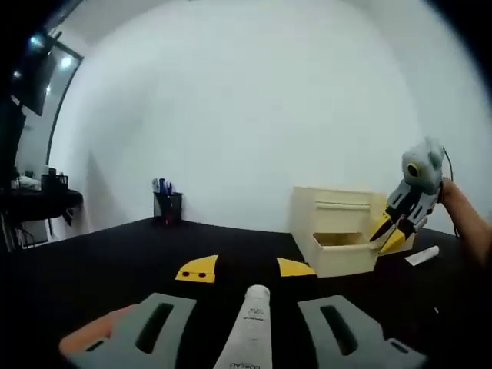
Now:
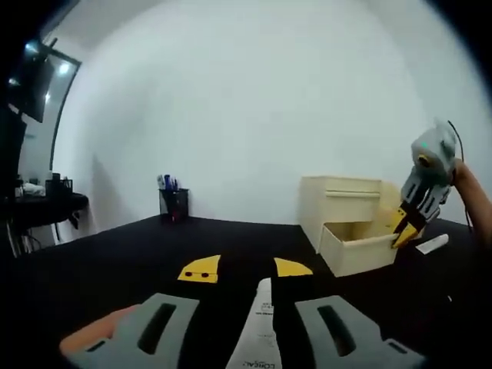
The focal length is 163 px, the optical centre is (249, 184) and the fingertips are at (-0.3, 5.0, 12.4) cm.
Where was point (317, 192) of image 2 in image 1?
[308, 202]
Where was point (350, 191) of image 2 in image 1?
[341, 203]
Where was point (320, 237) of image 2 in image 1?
[310, 246]
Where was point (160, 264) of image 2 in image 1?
[158, 265]
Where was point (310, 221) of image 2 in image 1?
[301, 231]
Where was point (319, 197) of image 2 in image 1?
[310, 208]
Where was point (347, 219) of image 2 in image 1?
[337, 230]
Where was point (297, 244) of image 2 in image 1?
[288, 251]
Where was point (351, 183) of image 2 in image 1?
[342, 195]
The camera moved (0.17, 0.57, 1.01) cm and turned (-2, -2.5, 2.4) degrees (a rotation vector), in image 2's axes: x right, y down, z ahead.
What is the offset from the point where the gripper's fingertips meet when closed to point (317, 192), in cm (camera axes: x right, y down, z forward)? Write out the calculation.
Same point in image 1: (308, 202)
Lens distortion: small
Without the rotation = (308, 202) rotated by (2, 2.5, -2.4) degrees = (317, 194)
Disparity in y = 194 - 192 = 2 px, too small to triangulate
Estimated depth ≈ 31.6 cm
Right of the camera ≈ 14.0 cm
Down from the camera ≈ 1.6 cm
From the fingertips = (right, down, depth) - fingertips = (14.0, 1.6, 31.6) - (-0.3, 5.0, 12.4) = (14.3, -3.4, 19.2) cm
Between the fingers? no
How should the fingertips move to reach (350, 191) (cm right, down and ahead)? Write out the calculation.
Same point in image 1: (341, 203)
Lens distortion: too large to triangulate
Estimated depth ≈ 26.2 cm
Right of the camera ≈ 19.0 cm
Down from the camera ≈ 1.3 cm
From the fingertips = (right, down, depth) - fingertips = (19.0, 1.3, 26.2) - (-0.3, 5.0, 12.4) = (19.3, -3.7, 13.8) cm
Between the fingers? no
